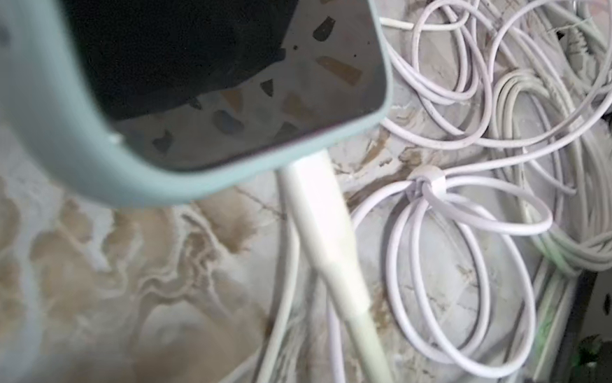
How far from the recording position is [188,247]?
0.493ft

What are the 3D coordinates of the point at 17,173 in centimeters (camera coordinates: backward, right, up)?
(-13.4, -6.9, 0.5)

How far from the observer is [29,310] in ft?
0.417

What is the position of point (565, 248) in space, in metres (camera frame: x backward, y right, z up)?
(-0.244, 0.145, -0.031)

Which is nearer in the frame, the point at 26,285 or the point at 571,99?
the point at 26,285

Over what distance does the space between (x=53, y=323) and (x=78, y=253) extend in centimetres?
1.6

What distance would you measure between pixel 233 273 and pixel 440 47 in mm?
174

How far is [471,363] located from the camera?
17.1 cm

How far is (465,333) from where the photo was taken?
7.82 inches

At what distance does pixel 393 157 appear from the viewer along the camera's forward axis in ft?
0.682

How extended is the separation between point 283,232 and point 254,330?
31 mm

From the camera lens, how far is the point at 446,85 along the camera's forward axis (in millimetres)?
248

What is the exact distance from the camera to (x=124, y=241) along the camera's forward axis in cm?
14.2

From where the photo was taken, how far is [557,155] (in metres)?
0.288

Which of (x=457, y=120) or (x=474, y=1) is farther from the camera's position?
(x=474, y=1)

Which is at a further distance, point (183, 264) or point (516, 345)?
point (516, 345)

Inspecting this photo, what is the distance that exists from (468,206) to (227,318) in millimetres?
117

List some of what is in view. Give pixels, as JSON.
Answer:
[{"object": "plug", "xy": [319, 208]}]
